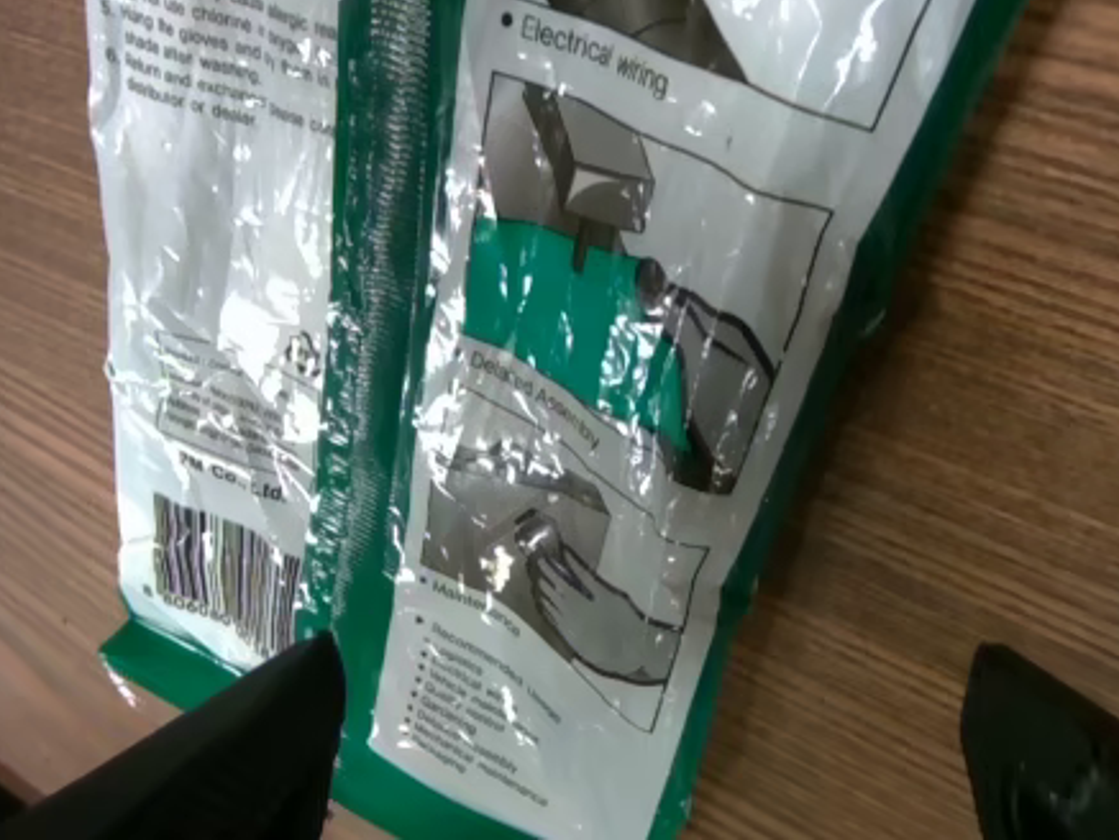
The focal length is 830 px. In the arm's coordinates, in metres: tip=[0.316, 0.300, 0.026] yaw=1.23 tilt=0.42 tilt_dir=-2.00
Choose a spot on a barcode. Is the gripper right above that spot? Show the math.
Barcode: pixel (226, 574)
Where the gripper would land: (719, 573)
Error right in the picture ~ -0.108 m
Error up in the picture ~ -0.035 m
Picture right, in the arm's axes = (cos(yaw), sin(yaw)) = (cos(1.23), sin(1.23)) = (0.334, 0.942)
Picture up, in the arm's axes = (-sin(yaw), cos(yaw)) = (-0.942, 0.334)
Move = error right * picture right + error up * picture up = -0.108 * (0.334, 0.942) + (-0.035) * (-0.942, 0.334) = (-0.003, -0.113) m
Target = tip + move = (0.316, 0.300) + (-0.003, -0.113) = (0.313, 0.187) m
Distance to move = sqrt((-0.003)**2 + (-0.113)**2) = 0.113 m
Lined up (within 0.02 m)? 0.113 >= 0.02, so no
